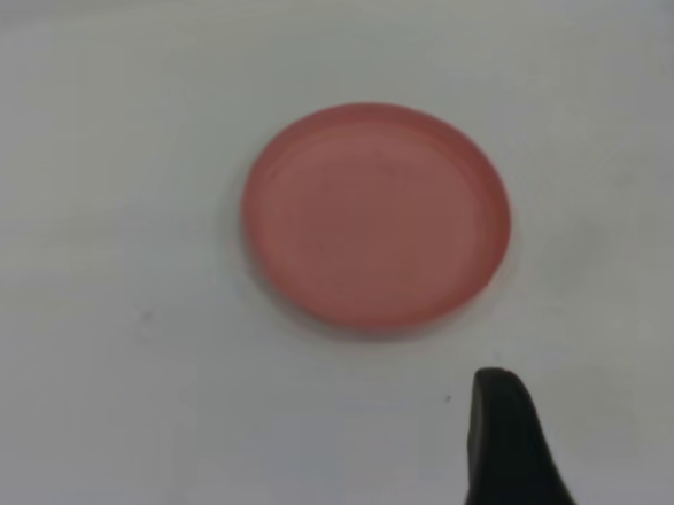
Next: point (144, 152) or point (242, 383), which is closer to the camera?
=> Point (242, 383).
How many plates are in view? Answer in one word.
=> One
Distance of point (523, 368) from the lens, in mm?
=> Approximately 480 millimeters.
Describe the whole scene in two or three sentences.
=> A round, reddish-pink plate lies on a pale, greyish-white surface with a few faint marks. The plate is empty. A dark finger-like part, probably from the gripper, reaches in from the bottom edge towards the right.
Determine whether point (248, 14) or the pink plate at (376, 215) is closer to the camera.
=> The pink plate at (376, 215).
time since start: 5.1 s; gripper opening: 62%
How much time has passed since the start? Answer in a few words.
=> 5.1 s
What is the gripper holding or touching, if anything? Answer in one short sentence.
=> The gripper does not appear to be holding or touching anything.
